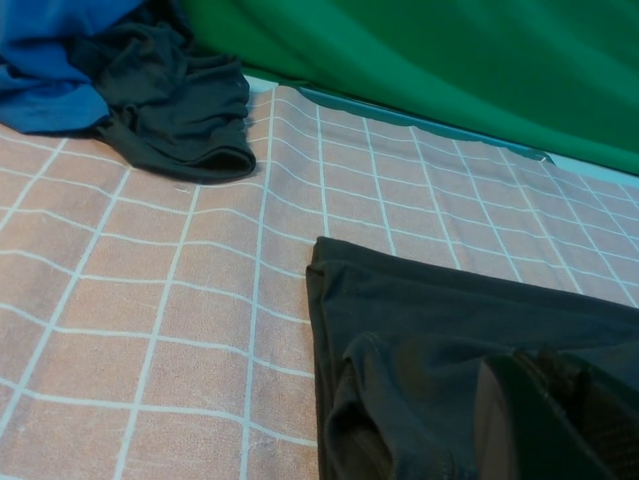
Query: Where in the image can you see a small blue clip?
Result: No small blue clip in view.
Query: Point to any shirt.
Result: <468, 313>
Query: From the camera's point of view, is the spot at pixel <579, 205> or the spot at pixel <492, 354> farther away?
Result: The spot at pixel <579, 205>.
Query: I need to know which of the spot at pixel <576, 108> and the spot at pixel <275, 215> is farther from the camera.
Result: The spot at pixel <576, 108>.
